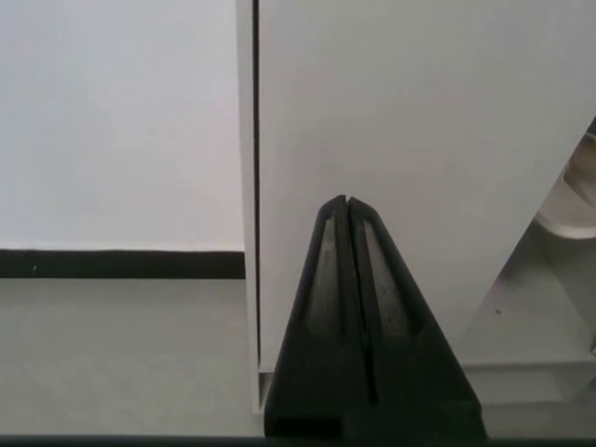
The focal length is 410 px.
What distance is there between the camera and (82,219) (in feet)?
2.024

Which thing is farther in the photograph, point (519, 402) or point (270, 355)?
point (519, 402)

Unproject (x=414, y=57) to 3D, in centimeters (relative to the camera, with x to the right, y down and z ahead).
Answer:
(6.3, -9.0, 21.8)

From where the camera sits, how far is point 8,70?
1.548ft

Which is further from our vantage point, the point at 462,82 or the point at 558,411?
the point at 558,411

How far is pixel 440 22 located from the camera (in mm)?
206

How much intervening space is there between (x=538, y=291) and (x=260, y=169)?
0.499 m

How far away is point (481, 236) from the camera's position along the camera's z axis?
321 mm

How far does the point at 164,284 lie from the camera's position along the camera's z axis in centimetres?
68.7

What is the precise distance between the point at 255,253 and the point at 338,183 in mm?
84

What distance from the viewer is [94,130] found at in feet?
1.720

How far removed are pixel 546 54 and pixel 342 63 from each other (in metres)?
0.117

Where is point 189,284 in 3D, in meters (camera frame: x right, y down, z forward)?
(-0.182, 0.103, 0.690)

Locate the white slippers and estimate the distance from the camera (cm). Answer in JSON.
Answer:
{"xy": [595, 193], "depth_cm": 40.8}

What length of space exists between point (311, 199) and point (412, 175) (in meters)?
0.071

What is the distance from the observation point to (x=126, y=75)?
0.479 meters

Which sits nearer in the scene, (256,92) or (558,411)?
(256,92)

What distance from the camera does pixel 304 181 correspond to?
0.268 metres
